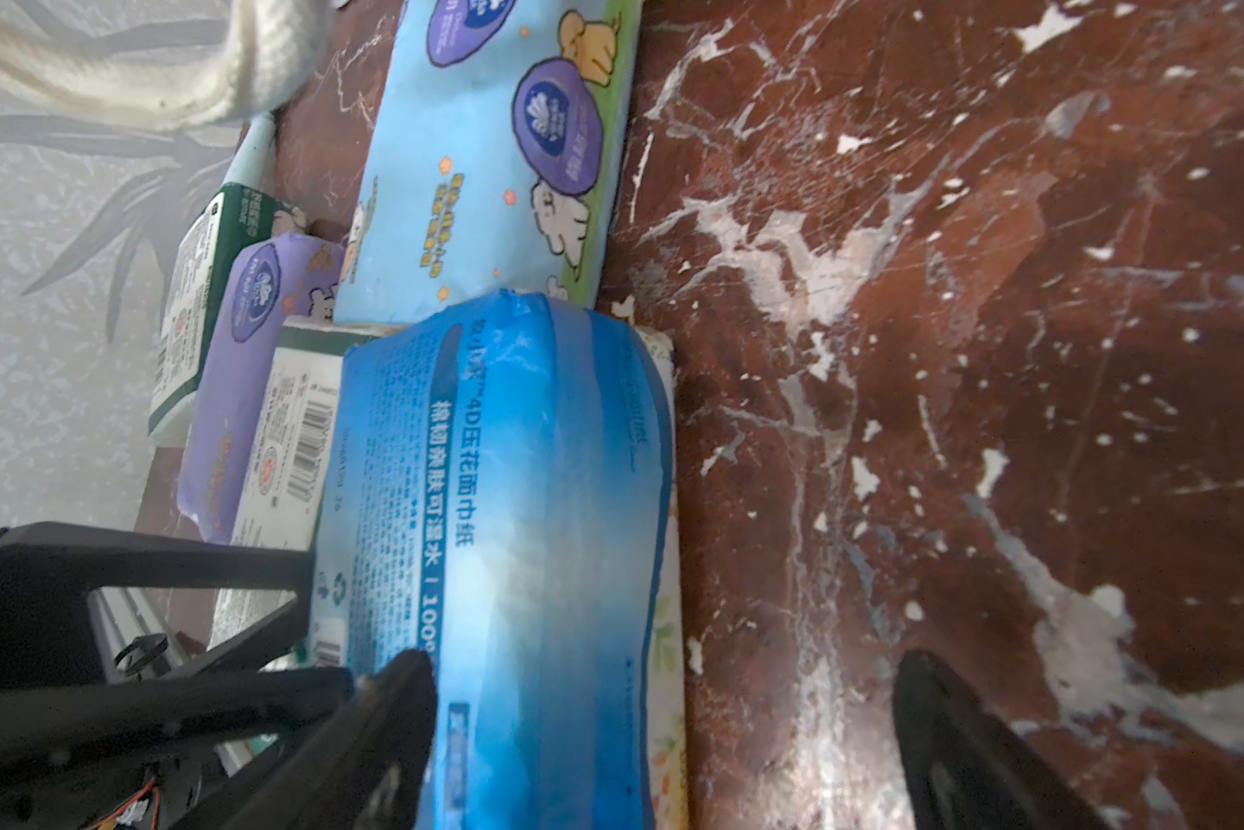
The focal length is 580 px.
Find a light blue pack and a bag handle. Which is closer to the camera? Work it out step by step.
Light blue pack: pixel (485, 207), depth ~ 17.7 cm
Bag handle: pixel (139, 95), depth ~ 12.7 cm
Comparison: 12.7 < 17.7
Closer to the camera: bag handle
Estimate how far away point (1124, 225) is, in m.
0.123
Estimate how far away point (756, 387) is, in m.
0.170
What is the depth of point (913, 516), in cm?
13.7
